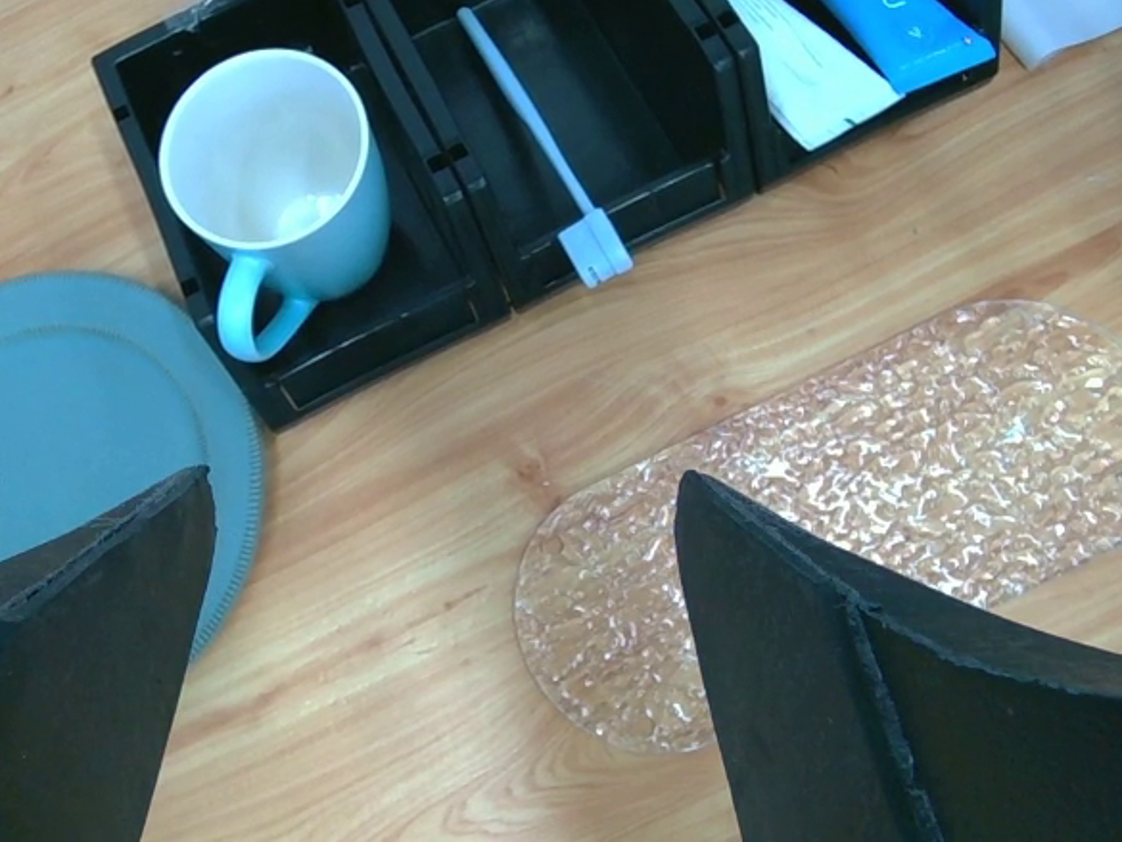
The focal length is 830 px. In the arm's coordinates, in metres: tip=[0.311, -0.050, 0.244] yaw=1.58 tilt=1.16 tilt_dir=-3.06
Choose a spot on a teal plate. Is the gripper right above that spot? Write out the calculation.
Teal plate: at (25, 459)
Where the gripper would land: (525, 563)
Gap right in the picture ≈ -0.242 m
Gap up in the picture ≈ 0.048 m
Picture right, in the arm's axes = (cos(yaw), sin(yaw)) = (cos(1.58), sin(1.58)) = (-0.009, 1.000)
Picture up, in the arm's axes = (-sin(yaw), cos(yaw)) = (-1.000, -0.009)
Move = gap right × picture right + gap up × picture up = -0.242 × (-0.009, 1.000) + 0.048 × (-1.000, -0.009) = (-0.046, -0.242) m
Target = tip + move = (0.311, -0.050) + (-0.046, -0.242) = (0.265, -0.292) m
Distance to move = √((-0.046)² + (-0.242)²) = 0.246 m
Lined up (within 0.02 m)? 0.246 ≥ 0.02, so no
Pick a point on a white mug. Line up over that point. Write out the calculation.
White mug: at (275, 171)
Where the gripper would land: (525, 563)
Gap right in the picture ≈ -0.109 m
Gap up in the picture ≈ 0.174 m
Picture right, in the arm's axes = (cos(yaw), sin(yaw)) = (cos(1.58), sin(1.58)) = (-0.009, 1.000)
Picture up, in the arm's axes = (-sin(yaw), cos(yaw)) = (-1.000, -0.009)
Move = gap right × picture right + gap up × picture up = -0.109 × (-0.009, 1.000) + 0.174 × (-1.000, -0.009) = (-0.173, -0.111) m
Target = tip + move = (0.311, -0.050) + (-0.173, -0.111) = (0.138, -0.161) m
Distance to move = √((-0.173)² + (-0.111)²) = 0.206 m
Already lined up (within 0.02 m)? 0.206 ≥ 0.02, so no
